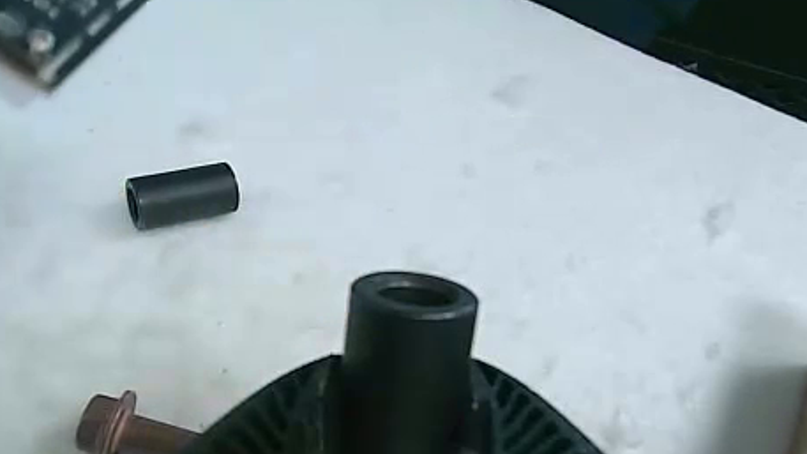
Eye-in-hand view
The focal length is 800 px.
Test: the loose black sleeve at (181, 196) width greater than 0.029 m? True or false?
false
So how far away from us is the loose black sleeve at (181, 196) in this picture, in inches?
10.3 in
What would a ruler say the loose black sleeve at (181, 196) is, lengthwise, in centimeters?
3.5 cm
